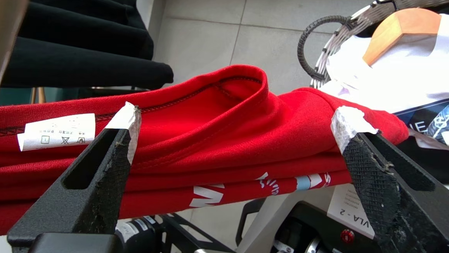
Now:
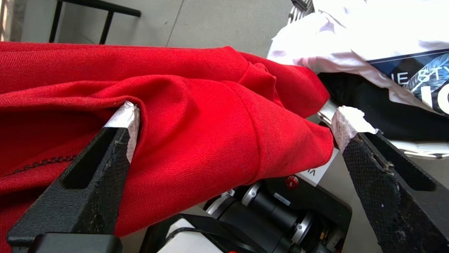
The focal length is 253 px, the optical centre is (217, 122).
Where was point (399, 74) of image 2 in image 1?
[416, 124]
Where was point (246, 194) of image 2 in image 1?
[306, 251]
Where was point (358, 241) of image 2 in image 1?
out of view
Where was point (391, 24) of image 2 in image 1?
[397, 82]
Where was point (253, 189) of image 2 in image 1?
[312, 246]
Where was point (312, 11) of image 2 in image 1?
[329, 79]
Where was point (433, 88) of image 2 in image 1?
out of view
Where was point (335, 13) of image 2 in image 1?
[347, 80]
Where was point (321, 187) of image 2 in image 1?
[378, 239]
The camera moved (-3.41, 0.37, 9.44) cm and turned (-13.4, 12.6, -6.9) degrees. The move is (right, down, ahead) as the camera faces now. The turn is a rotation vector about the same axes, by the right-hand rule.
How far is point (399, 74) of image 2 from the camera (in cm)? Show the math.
Match in image 1: (416, 124)
Lens distortion: small
With the camera's turn undone = (416, 124) rotated by (13.4, -12.6, 6.9) degrees = (342, 86)
Disparity in x = 342 − 399 = -57 px
Pixels from centre = 342 − 217 = 125 px
Depth = (focal length × move right − pixels from centre × move ahead) ÷ disparity = (253 × (-3.41) − 125 × 9.44) ÷ (-57) = (-862.73 − 1180) ÷ (-57) = -2042.73 ÷ (-57) = 35.8 cm
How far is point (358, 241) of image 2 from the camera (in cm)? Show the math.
Match in image 1: out of view, so can't triangulate
Depth by eye ≈ 51.7 cm
